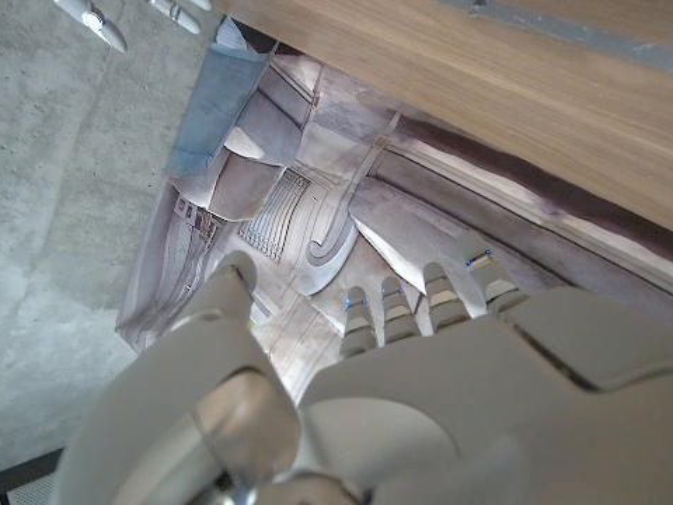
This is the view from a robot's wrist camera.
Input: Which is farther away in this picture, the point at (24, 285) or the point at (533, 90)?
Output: point at (24, 285)
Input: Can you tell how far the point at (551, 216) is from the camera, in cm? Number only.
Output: 41.3
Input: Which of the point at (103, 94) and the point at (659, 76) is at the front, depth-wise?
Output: point at (659, 76)
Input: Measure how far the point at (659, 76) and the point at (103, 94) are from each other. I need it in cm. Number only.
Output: 95.0
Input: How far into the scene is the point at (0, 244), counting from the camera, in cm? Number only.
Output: 74.0
